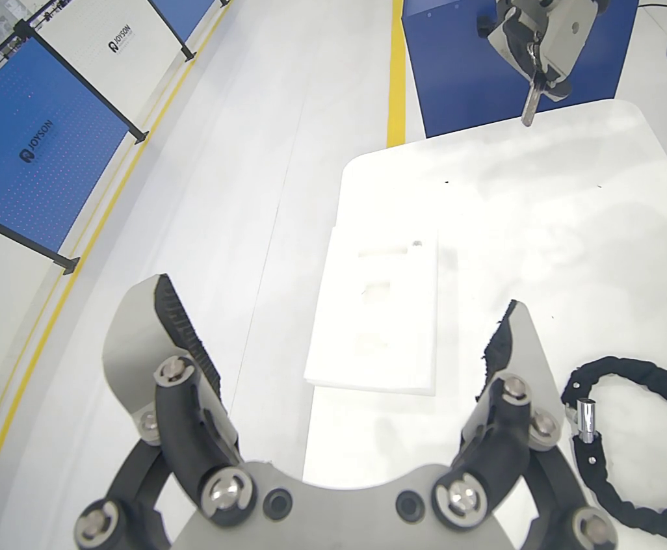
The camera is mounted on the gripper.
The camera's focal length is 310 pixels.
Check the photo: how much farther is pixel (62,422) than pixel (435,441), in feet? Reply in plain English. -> Roughly 4.1 feet.
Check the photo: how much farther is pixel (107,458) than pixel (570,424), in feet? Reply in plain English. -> Roughly 3.4 feet.
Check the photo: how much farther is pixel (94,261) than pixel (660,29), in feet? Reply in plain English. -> Roughly 3.4 feet.
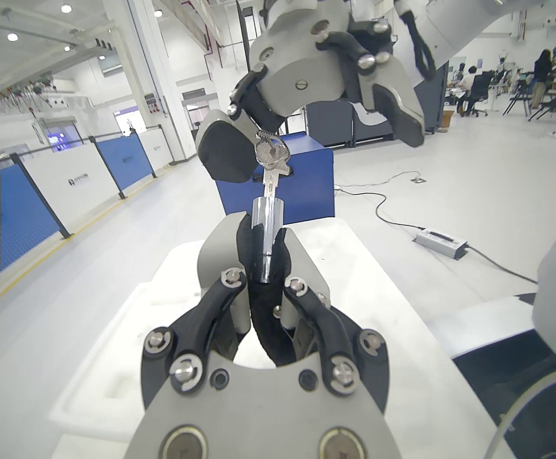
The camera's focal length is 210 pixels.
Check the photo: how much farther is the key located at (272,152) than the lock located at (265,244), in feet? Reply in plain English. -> Roughly 0.1 feet.
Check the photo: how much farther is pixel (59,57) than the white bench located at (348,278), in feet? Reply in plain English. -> Roughly 12.2 feet.
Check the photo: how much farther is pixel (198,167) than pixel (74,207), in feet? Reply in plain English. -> Roughly 7.2 feet.
